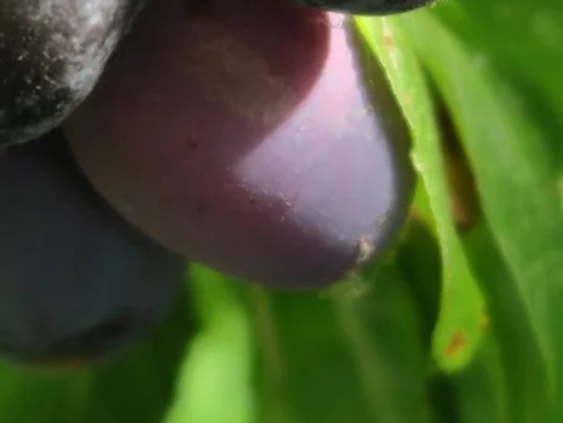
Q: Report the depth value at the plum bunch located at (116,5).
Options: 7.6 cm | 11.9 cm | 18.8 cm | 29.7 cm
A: 18.8 cm
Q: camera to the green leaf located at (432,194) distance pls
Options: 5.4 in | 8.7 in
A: 8.7 in
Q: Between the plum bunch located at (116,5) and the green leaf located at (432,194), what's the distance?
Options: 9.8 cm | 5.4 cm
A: 5.4 cm
